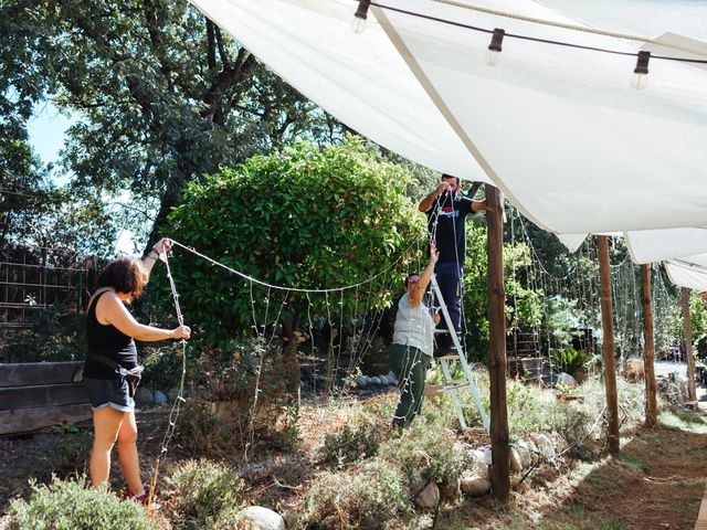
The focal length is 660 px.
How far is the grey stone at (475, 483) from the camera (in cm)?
526.6
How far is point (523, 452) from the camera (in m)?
6.004
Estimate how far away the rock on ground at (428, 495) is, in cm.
475.4
